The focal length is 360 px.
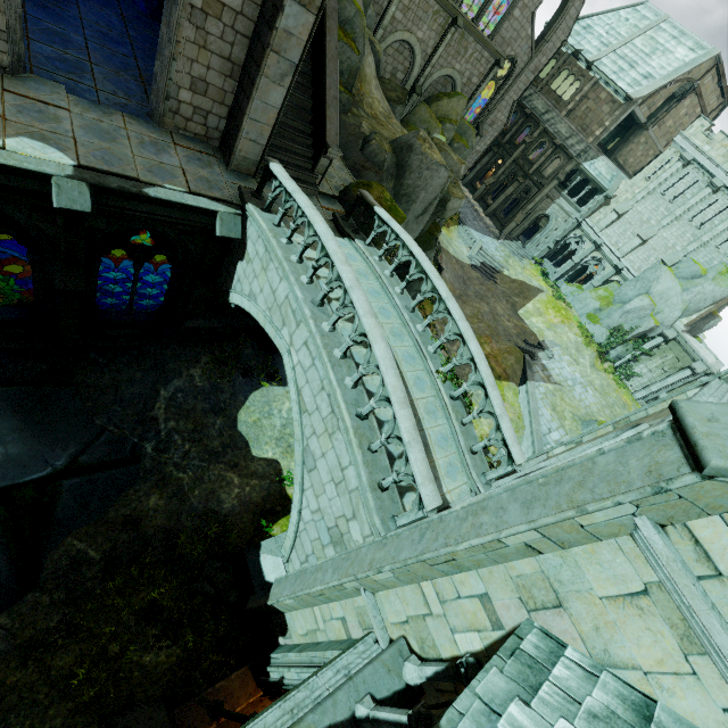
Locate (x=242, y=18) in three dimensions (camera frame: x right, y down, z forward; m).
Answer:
(-2.81, -8.02, 8.45)

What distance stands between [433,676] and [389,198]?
13.4 meters

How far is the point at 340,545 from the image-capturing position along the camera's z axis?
7496 mm

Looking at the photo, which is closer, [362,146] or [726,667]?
[726,667]

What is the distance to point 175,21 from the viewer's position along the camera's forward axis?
26.5 feet

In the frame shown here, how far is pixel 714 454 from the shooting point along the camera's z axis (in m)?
2.64

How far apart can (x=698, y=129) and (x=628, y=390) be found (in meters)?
22.9

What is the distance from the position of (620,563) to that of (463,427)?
17.6 ft

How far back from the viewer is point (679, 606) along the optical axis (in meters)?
3.25

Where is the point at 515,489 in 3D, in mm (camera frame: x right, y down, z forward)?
(1763, 1459, 4227)

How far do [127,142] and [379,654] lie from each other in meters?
11.7

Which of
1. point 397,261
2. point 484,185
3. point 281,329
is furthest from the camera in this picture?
point 484,185

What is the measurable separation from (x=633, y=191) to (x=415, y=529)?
42396mm

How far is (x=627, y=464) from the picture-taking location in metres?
3.30

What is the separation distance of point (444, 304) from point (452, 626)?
665 centimetres

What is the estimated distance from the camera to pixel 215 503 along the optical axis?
11.2m

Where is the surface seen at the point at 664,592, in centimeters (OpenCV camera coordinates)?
(276, 209, 334)

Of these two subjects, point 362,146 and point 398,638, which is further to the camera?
point 362,146

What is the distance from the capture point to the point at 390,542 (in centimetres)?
576

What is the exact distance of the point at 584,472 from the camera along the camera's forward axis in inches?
142

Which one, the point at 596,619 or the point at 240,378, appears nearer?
the point at 596,619

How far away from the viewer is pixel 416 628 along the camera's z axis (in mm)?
5680

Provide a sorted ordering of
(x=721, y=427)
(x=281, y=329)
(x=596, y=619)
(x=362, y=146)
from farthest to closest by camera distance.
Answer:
(x=362, y=146) > (x=281, y=329) > (x=596, y=619) > (x=721, y=427)
